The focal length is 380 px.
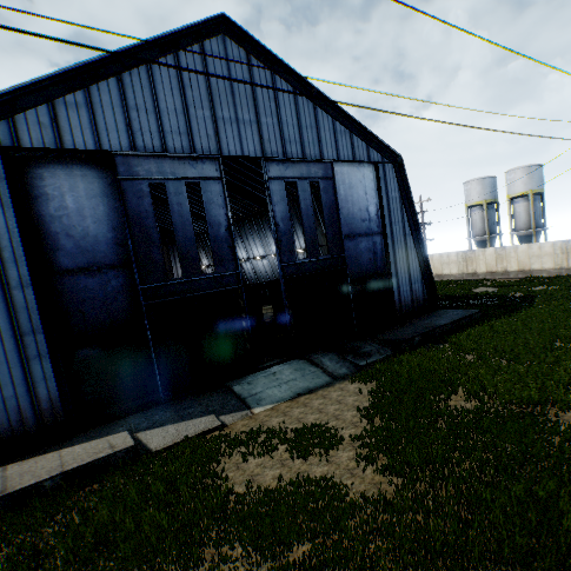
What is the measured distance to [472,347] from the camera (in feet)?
58.7

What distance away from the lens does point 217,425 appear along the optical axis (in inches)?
568

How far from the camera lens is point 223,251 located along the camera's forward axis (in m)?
18.3

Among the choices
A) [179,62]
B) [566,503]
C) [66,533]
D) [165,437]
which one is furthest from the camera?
[179,62]

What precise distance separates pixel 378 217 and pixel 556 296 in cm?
1535

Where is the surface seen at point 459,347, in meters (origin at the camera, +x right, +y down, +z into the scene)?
(8.76, 3.13, 18.00)

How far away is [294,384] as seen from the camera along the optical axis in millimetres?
17328

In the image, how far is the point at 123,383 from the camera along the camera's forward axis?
1645 centimetres

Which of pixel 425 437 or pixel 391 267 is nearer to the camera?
pixel 425 437

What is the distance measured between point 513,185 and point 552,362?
3738 centimetres

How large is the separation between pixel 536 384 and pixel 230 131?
17.0 m

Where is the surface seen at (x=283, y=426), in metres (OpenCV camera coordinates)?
(-0.03, 5.20, 13.67)

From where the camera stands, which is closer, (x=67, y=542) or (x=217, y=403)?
(x=67, y=542)

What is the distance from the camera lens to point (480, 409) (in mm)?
11800

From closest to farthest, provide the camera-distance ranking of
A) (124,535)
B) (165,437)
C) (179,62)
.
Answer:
(124,535), (165,437), (179,62)

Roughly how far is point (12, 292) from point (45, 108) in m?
6.82

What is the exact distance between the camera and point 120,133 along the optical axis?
53.4 ft

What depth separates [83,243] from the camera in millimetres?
15889

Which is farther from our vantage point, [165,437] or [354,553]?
[165,437]

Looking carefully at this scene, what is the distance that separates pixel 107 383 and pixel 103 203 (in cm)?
740

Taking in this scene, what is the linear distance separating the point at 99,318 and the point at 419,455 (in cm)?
1323

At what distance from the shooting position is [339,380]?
17.4m

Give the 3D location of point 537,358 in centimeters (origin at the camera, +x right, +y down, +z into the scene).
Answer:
(1083, 313, 1509)
